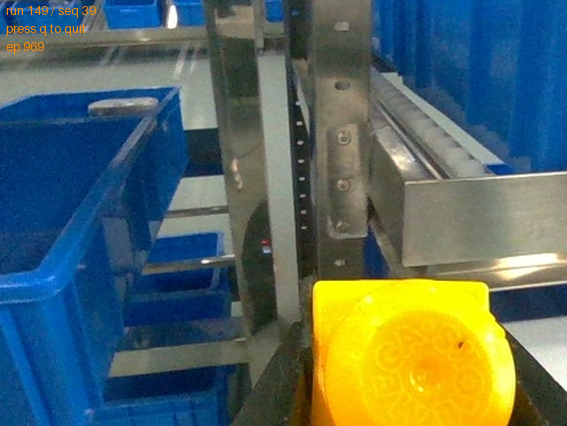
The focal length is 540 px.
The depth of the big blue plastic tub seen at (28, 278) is 15 inches.
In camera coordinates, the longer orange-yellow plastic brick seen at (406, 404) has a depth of 3 inches.
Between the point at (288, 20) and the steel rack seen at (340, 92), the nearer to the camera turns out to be the steel rack seen at (340, 92).
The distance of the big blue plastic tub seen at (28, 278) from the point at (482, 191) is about 13 inches.
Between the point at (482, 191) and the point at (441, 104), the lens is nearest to the point at (482, 191).
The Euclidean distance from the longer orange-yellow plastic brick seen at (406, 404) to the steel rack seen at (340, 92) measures 17 inches.
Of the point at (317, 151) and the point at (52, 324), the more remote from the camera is the point at (317, 151).
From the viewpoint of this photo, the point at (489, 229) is 16 inches away.
